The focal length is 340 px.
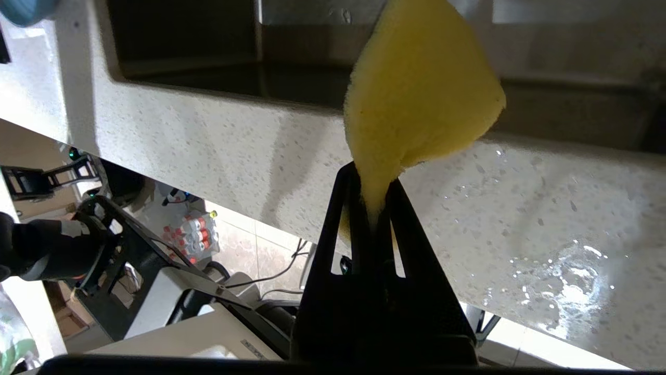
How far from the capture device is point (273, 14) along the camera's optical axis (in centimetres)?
47.5

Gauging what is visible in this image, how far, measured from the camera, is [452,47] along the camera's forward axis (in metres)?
0.108

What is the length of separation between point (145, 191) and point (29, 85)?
1.802 m

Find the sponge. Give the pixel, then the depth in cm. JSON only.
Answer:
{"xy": [416, 99], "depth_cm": 10.3}

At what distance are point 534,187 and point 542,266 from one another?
0.140 ft

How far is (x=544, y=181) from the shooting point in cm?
16.0

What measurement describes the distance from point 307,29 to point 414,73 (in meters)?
0.400

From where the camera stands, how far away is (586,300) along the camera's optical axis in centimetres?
16.6

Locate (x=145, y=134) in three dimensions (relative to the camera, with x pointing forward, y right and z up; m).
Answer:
(0.353, -0.201, 0.058)

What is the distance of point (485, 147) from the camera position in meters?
0.171

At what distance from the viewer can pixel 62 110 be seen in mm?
457

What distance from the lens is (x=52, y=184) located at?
203.6 centimetres

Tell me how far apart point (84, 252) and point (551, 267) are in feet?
1.940

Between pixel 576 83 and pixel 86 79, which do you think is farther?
pixel 86 79

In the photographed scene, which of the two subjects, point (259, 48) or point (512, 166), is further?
point (259, 48)

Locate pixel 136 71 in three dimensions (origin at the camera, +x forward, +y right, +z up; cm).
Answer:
(37.9, -22.6, 13.3)

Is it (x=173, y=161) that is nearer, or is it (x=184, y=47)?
(x=173, y=161)

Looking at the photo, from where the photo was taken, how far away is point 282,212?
27.0cm
